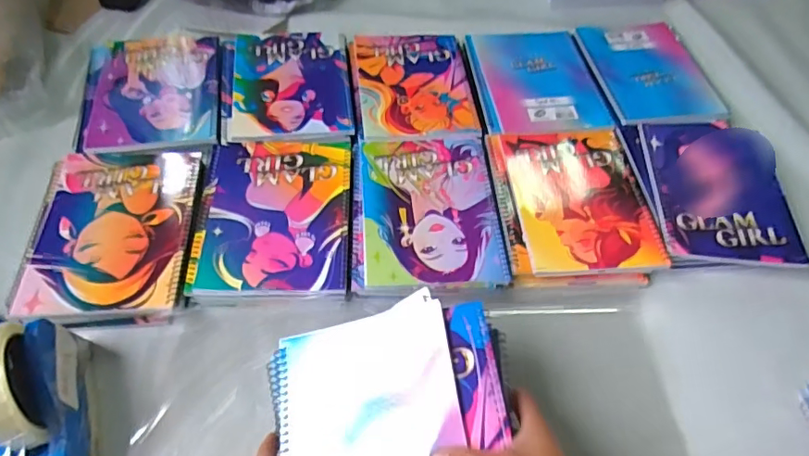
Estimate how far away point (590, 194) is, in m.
0.601
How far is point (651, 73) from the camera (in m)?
0.731
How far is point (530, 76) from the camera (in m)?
0.716
